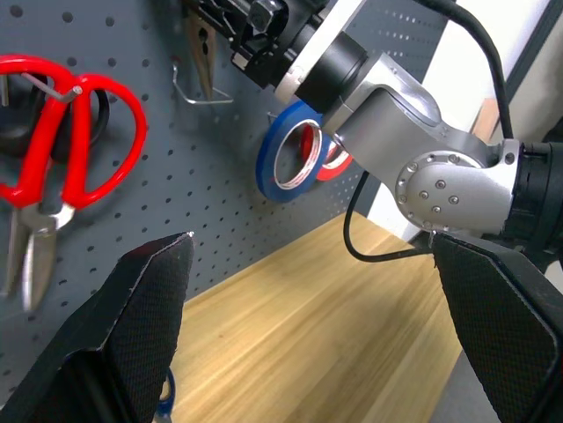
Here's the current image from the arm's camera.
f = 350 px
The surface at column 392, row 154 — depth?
Somewhere near 20.2 cm.

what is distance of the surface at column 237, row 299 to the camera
Roughly 42.0 cm.

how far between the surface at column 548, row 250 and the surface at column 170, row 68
~26.9 cm

